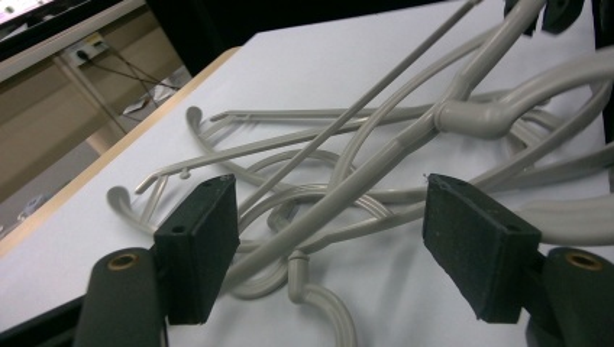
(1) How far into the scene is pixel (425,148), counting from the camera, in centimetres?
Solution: about 25.6 cm
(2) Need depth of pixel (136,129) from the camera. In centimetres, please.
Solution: about 53.0 cm
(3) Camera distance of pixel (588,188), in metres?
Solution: about 0.190 m
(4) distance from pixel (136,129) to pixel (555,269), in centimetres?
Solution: about 58.6 cm
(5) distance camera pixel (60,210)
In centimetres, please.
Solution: about 37.5 cm
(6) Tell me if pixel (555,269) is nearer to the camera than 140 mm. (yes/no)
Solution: yes
